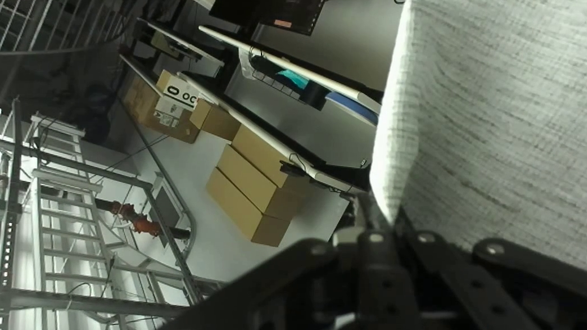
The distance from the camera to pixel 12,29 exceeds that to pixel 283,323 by 3.75 m.
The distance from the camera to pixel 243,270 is 2.28 m.
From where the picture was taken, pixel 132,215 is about 2.88 m away.
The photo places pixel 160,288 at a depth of 2.13 m.
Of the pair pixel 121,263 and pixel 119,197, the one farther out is pixel 119,197.
